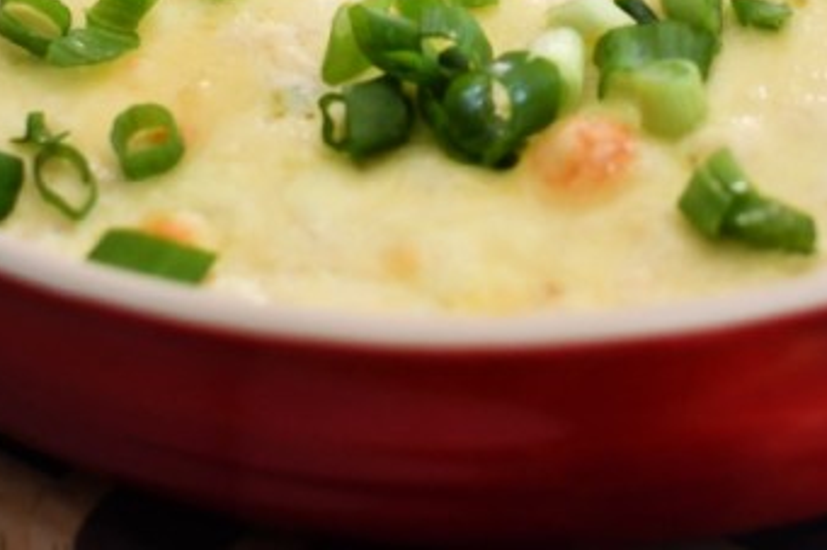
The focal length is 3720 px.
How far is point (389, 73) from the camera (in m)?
0.630
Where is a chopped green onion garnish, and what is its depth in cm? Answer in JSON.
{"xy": [743, 209], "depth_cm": 60.2}
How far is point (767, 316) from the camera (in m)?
0.557
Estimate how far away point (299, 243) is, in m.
0.609
